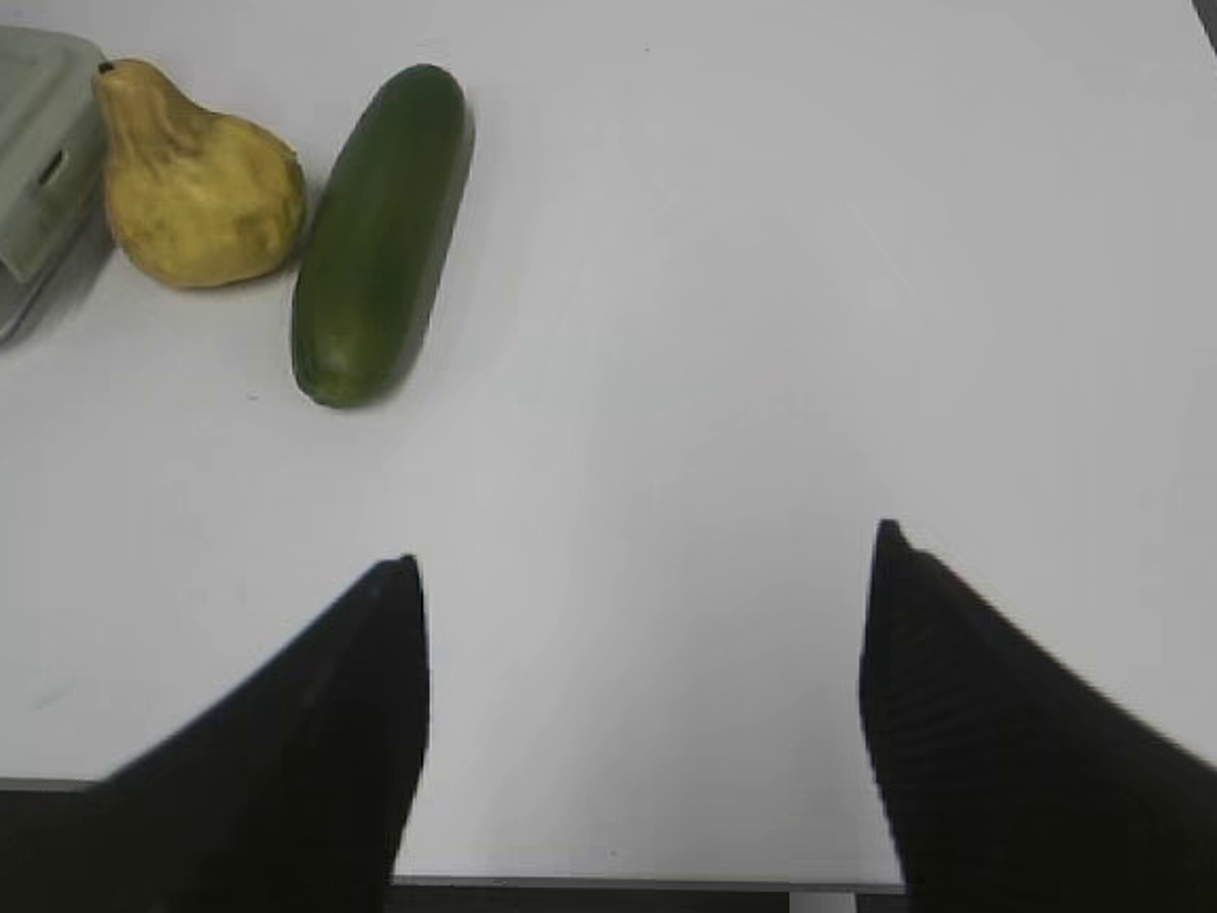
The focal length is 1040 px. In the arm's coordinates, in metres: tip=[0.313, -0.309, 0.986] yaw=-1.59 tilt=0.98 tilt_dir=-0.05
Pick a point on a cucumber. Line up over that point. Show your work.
Cucumber: pixel (384, 221)
Where the gripper would land: (607, 880)
Gap right in the image ≈ -0.088 m
Gap up in the image ≈ 0.232 m
Image right, in the arm's axes = (cos(yaw), sin(yaw)) = (cos(-1.59), sin(-1.59)) = (-0.019, -1.000)
Image up, in the arm's axes = (-sin(yaw), cos(yaw)) = (1.000, -0.019)
Move = gap right * image right + gap up * image up = -0.088 * (-0.019, -1.000) + 0.232 * (1.000, -0.019) = (0.234, 0.084) m
Goal = tip + move = (0.313, -0.309) + (0.234, 0.084) = (0.547, -0.225) m
Length of the move = sqrt(0.234^2 + 0.084^2) = 0.249 m
Already lined up (within 0.02 m)? 0.249 >= 0.02, so no
